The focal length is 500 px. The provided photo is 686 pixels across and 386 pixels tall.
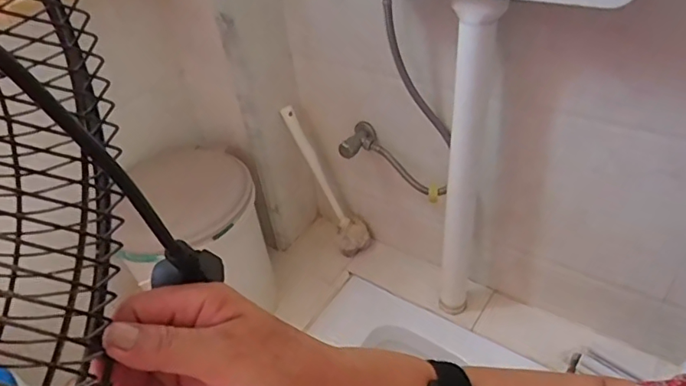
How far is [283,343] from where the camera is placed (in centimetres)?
24.9

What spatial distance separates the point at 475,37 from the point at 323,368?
533 mm

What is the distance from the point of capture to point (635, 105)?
645 mm

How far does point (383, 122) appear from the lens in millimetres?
912

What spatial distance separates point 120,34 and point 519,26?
2.597 feet

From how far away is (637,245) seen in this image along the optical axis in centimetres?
77.4

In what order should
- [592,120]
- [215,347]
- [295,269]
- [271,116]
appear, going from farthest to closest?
[295,269] > [271,116] > [592,120] > [215,347]

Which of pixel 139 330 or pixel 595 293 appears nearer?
pixel 139 330

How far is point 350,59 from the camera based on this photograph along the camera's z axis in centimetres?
87.1

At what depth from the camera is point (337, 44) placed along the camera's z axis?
34.81 inches

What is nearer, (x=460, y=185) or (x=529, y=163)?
(x=529, y=163)

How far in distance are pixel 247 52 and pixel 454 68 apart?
0.451m

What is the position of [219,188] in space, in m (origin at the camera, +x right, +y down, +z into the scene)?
(-0.229, -0.009, 0.929)

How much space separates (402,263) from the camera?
3.534 feet

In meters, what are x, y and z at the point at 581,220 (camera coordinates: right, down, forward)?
(0.381, 0.045, 0.800)

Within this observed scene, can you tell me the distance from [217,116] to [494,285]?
2.103 feet

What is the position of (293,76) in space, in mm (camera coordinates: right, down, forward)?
(-100, -234, 1009)

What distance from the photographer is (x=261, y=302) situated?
998 mm

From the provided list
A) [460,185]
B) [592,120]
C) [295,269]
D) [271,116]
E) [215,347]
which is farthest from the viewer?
[295,269]

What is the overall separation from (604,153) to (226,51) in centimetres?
62.1

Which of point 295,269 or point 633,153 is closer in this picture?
point 633,153

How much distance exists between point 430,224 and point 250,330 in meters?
0.797

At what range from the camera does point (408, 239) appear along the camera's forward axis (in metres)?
1.072
